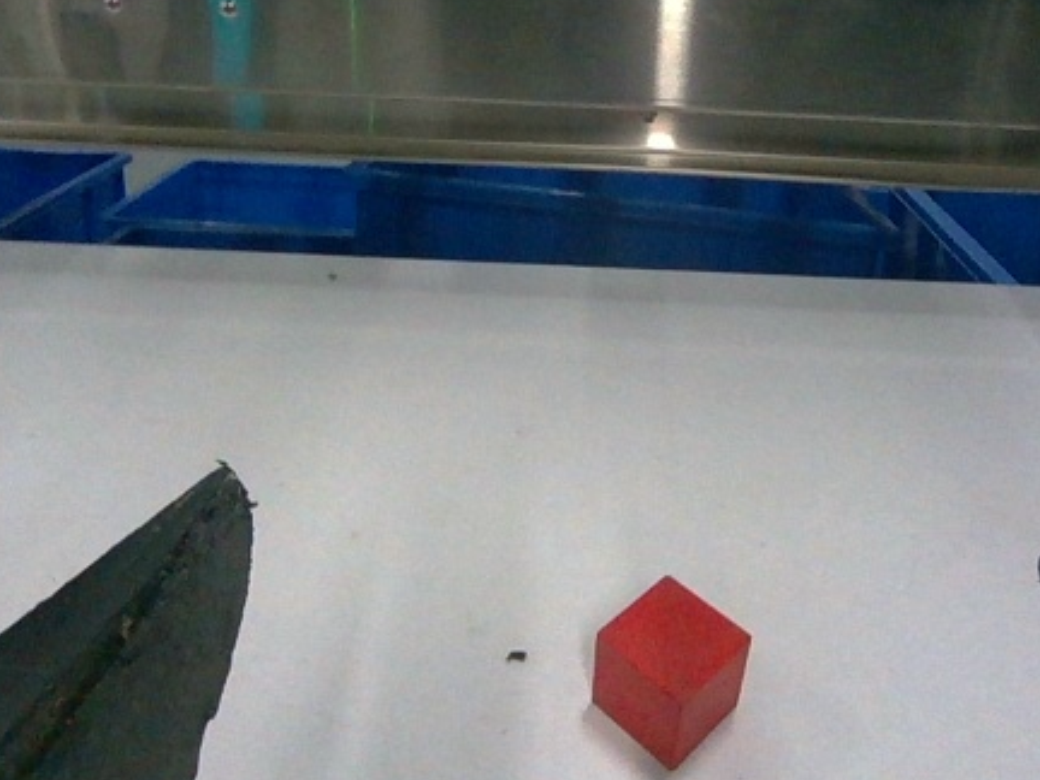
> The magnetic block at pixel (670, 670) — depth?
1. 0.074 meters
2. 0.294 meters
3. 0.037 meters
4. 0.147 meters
2
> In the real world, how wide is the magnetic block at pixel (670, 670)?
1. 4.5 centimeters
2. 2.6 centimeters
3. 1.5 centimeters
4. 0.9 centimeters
1
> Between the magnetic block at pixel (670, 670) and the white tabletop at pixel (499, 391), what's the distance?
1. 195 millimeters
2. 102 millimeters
1
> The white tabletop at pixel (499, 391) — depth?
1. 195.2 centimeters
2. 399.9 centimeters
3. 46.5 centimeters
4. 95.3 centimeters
3
